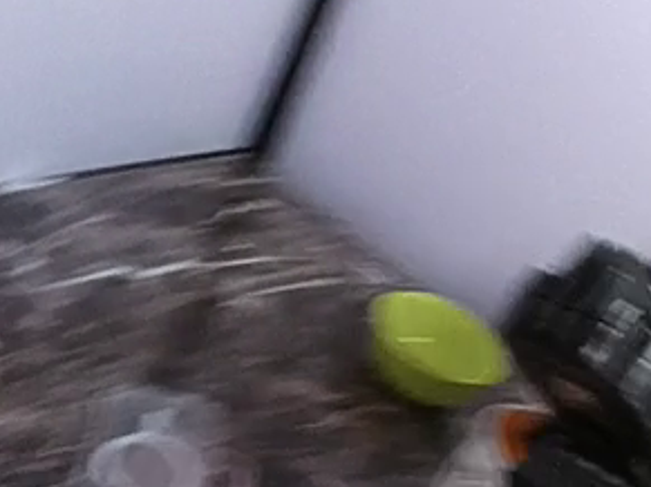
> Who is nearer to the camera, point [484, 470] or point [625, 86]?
point [484, 470]
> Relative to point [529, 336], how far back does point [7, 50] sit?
approx. 17.8 inches
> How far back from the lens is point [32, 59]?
approx. 24.3 inches
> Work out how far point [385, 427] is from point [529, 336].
approx. 17.9 inches
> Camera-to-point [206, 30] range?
approx. 30.5 inches
